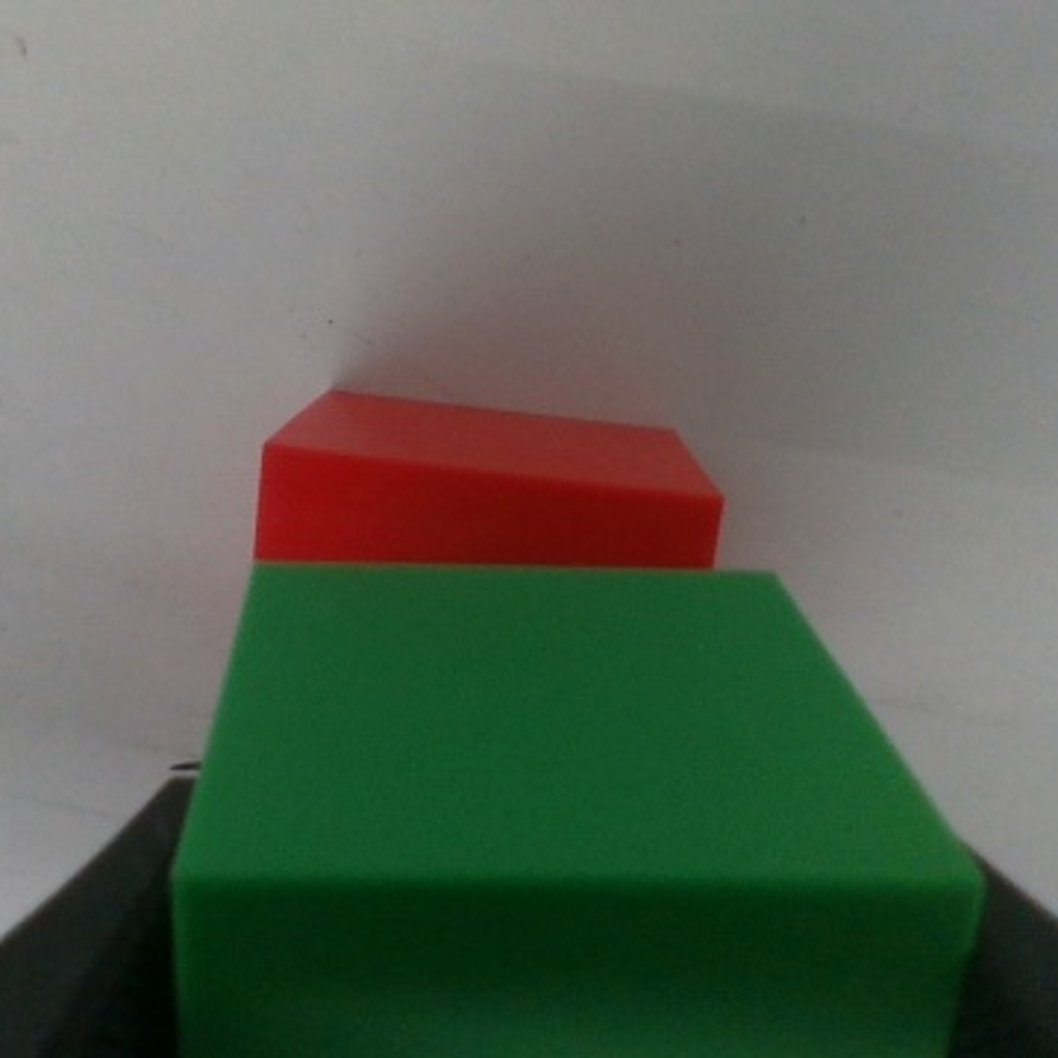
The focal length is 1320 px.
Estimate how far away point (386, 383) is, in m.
0.184
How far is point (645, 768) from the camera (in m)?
0.098
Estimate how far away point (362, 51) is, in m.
0.176
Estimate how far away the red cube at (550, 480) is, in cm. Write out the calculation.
Actual size ~ 5.4 cm
Opposite edges: (260, 475), (713, 483)
Apparent size = sqrt((713 - 260)**2 + (483 - 475)**2) = 453 px
Depth = focal length * actual size / apparent size = 1320 * 5.4 / 453 = 15.7 cm
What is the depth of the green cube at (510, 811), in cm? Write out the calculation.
Actual size ~ 5.4 cm
Opposite edges: (192, 811), (933, 811)
Apparent size = 933 - 192 = 741 px
Depth = focal length * actual size / apparent size = 1320 * 5.4 / 741 = 9.6 cm
